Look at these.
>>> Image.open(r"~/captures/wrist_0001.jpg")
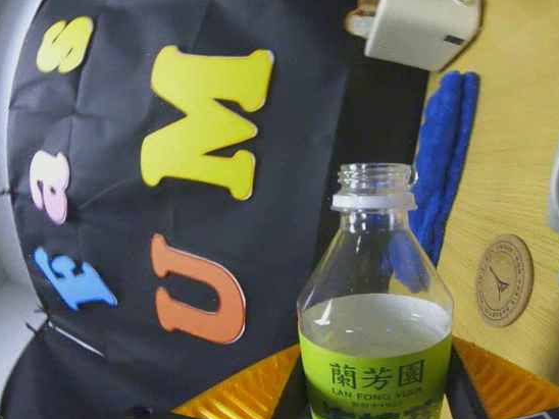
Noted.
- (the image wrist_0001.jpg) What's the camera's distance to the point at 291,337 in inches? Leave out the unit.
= 28.5
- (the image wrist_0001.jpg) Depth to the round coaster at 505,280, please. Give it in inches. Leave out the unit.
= 8.2
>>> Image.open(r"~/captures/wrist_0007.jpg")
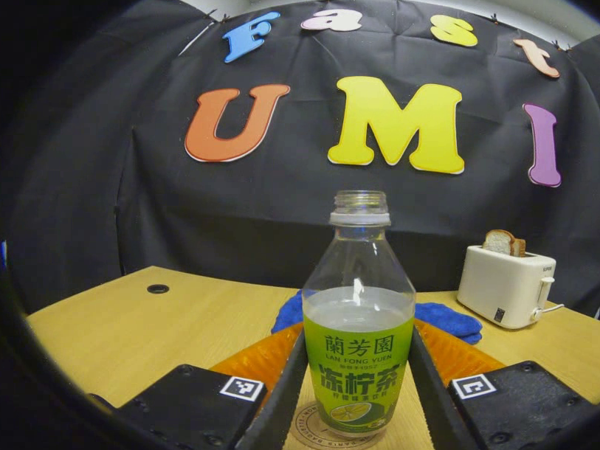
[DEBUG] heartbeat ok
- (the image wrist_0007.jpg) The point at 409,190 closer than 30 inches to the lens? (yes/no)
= yes
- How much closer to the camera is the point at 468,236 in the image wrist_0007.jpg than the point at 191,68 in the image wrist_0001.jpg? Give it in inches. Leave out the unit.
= 7.6
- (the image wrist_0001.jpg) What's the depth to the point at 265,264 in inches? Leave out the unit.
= 27.2
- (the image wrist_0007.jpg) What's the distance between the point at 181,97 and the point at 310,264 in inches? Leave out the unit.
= 28.2
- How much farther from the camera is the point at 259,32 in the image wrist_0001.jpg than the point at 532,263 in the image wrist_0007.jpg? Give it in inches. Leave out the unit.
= 13.6
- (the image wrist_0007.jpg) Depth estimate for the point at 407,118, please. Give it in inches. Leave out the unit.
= 18.1
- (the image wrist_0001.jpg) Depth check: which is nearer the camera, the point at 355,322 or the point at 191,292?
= point at 355,322
